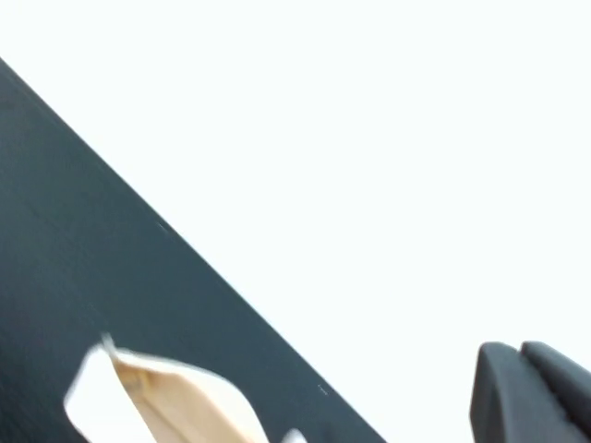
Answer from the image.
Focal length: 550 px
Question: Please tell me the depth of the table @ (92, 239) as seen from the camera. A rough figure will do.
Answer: 52 cm from the camera.

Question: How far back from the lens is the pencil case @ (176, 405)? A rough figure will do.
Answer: Roughly 44 cm.

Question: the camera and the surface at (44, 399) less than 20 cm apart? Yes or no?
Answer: No

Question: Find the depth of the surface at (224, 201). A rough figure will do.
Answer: The camera is 55 cm from the surface at (224, 201).

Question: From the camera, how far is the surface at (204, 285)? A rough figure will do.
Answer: That's 54 cm.

